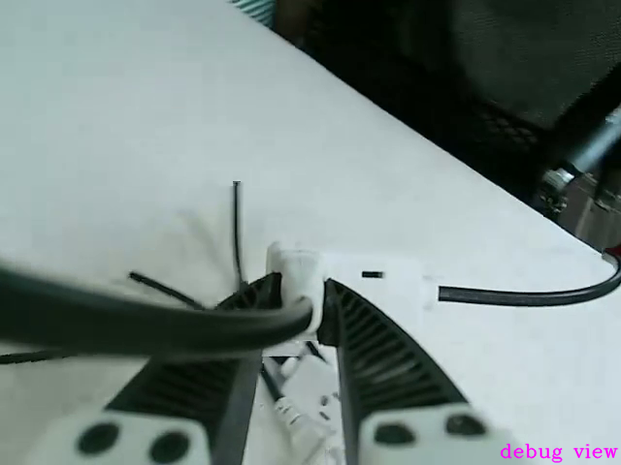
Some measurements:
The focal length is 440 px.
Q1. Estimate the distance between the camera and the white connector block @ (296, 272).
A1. about 12.8 cm

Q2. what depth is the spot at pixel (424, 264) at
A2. about 35.0 cm

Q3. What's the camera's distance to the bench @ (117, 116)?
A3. about 36.9 cm

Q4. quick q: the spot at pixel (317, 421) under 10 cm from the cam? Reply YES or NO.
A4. NO

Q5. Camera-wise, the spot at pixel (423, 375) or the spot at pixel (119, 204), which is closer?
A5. the spot at pixel (423, 375)

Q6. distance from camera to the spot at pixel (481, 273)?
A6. about 35.8 cm

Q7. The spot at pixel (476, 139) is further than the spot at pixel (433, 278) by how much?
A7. about 22.6 cm

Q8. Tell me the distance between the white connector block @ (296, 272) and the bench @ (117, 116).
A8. about 30.4 cm

